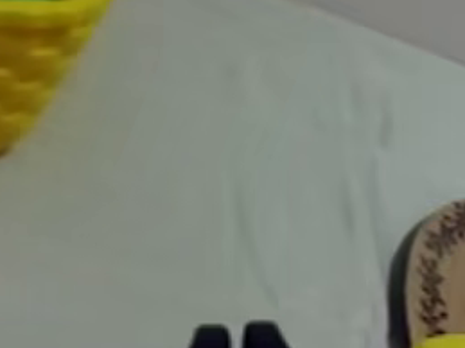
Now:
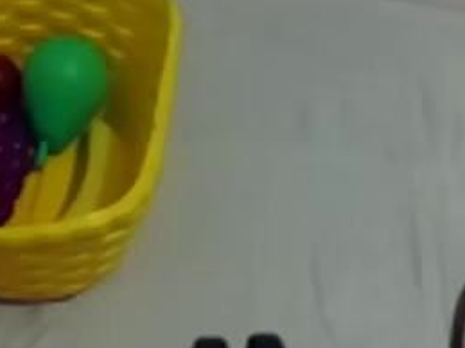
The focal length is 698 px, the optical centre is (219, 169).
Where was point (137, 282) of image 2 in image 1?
[37, 170]
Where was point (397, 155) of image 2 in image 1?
[325, 124]
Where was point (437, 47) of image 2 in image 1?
[363, 56]
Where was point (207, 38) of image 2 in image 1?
out of view
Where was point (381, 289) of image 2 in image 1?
[310, 231]
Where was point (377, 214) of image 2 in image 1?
[305, 166]
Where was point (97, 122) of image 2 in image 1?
hidden
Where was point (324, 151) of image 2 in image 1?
[250, 105]
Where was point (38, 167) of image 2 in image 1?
out of view
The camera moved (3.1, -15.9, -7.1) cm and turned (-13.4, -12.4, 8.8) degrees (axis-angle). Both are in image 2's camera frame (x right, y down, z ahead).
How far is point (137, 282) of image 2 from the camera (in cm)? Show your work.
Same point in image 1: (37, 170)
Lens distortion: too large to triangulate
Depth by eye: about 46.6 cm
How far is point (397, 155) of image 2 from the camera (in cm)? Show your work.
Same point in image 1: (325, 124)
Lens distortion: small
Corrected for the turn = (325, 124) rotated by (13.4, 12.4, -8.8) degrees = (474, -84)
Shift in y = -84 - 155 = -239 px
Pixels from centre = -84 - 169 = -253 px
Depth = (focal length * move down - pixels from centre * move ahead) / shift = (698 * (-15.9) - (-253) * (-7.1)) / (-239) = (-11098.2 - 1796.3) / (-239) = -12894.5 / (-239) = 54.0 cm
